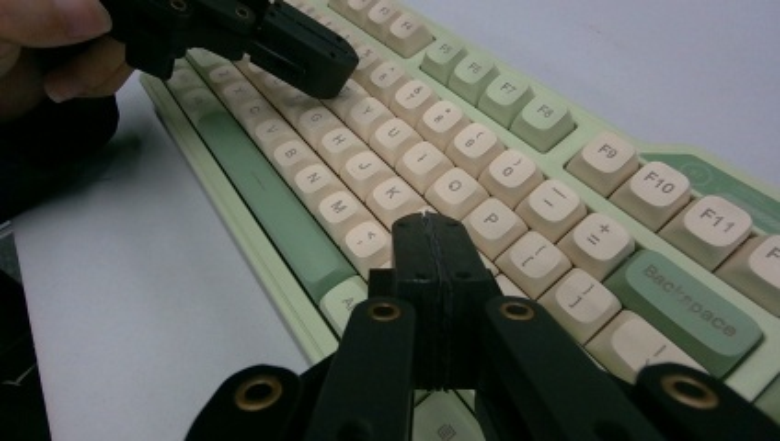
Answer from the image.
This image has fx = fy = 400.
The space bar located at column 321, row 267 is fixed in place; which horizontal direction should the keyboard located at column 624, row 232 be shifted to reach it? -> left
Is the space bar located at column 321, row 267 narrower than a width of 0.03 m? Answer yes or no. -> yes
